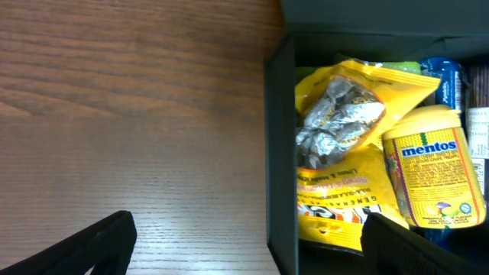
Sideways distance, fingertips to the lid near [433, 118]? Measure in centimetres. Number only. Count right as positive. 14.4
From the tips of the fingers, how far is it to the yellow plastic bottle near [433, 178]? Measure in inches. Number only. 6.6
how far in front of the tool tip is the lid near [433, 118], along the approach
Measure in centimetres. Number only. 10.6
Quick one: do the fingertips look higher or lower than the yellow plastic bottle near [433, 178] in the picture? lower
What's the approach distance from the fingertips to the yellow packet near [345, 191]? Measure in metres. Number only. 0.074
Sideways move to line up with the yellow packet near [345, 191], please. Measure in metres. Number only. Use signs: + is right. 0.072
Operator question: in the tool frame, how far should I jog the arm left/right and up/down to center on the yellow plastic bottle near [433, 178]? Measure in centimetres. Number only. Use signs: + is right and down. (14.1, 3.6)
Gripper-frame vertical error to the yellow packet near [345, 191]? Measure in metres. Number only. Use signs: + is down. 0.041
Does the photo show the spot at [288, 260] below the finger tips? yes
